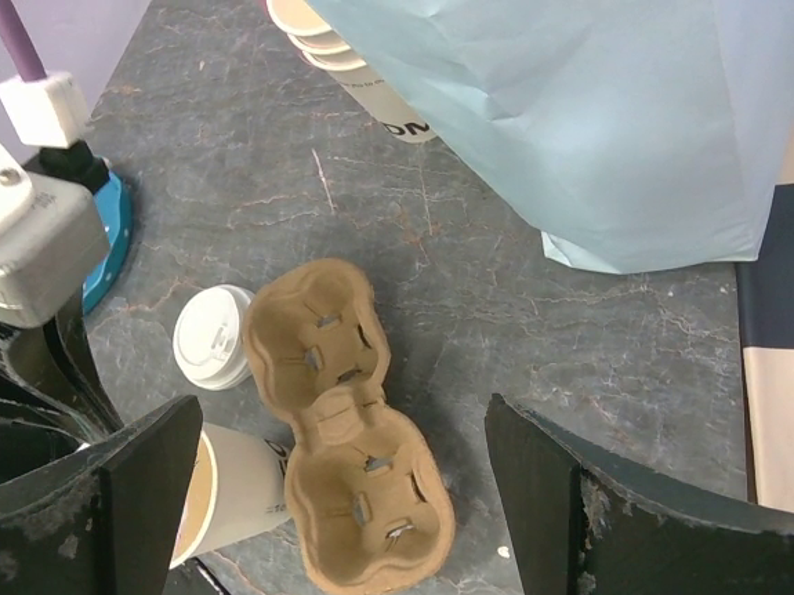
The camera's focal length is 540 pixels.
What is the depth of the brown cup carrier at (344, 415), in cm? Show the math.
Actual span ≈ 21.1 cm
Edges: (303, 266), (393, 592)
Span in the image = sqrt((393 - 303)^2 + (592 - 266)^2) = 338 px
Depth = focal length * actual span / span in the image = 540 * 21.1 / 338 = 33.7 cm
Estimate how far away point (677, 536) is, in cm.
6.4
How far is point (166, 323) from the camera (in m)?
0.50
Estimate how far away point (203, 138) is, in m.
0.53
